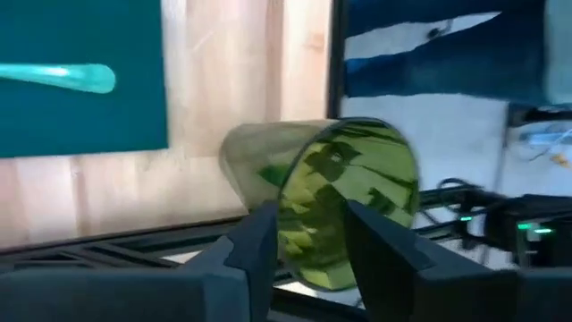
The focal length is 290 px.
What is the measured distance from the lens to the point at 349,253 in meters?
0.099

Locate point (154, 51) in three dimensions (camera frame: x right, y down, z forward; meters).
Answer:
(-0.103, -0.086, 0.220)

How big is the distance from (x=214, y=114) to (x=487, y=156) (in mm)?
1511

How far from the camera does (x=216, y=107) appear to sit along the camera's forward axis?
25.6cm

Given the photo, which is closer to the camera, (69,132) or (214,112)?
(69,132)

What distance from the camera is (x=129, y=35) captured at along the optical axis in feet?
0.686

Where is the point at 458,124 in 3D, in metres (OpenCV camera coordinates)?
(0.745, -0.171, 1.255)

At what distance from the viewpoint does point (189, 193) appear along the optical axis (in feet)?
0.850

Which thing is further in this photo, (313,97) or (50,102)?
(313,97)

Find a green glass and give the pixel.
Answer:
(326, 201)

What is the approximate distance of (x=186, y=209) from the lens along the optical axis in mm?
261

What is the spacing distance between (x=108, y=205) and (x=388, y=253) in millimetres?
235

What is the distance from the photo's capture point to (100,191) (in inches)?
9.00

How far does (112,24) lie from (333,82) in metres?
0.200

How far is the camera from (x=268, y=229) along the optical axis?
80 millimetres

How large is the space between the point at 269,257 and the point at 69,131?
20.4 centimetres

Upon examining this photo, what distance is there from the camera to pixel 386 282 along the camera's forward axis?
72 millimetres

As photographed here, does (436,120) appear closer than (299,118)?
No
